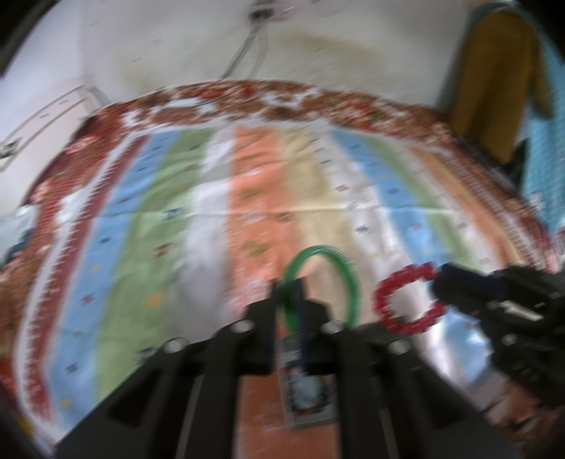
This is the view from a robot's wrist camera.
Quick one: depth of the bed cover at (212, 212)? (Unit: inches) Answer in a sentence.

From the viewpoint of this photo, the bed cover at (212, 212) is 14.2 inches away.

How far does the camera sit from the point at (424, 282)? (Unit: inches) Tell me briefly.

The depth at the point at (424, 282) is 12.0 inches.

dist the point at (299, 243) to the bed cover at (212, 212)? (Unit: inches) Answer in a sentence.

A straight line from the point at (299, 243) to the bed cover at (212, 212) would be 6.3 inches long.

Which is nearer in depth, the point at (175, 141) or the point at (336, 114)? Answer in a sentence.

Comparing the point at (175, 141) with the point at (336, 114), the nearer to the camera is the point at (175, 141).

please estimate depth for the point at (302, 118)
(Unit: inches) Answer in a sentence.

From the viewpoint of this photo, the point at (302, 118) is 28.1 inches away.

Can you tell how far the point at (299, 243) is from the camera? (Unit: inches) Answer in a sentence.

In camera coordinates, the point at (299, 243) has a depth of 13.3 inches.

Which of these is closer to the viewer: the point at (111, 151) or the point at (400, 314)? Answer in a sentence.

Of the point at (111, 151) and the point at (400, 314), the camera is closer to the point at (400, 314).

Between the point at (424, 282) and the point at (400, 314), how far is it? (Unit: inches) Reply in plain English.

Straight-line distance, the point at (400, 314) to the point at (424, 282): 3.4 inches.

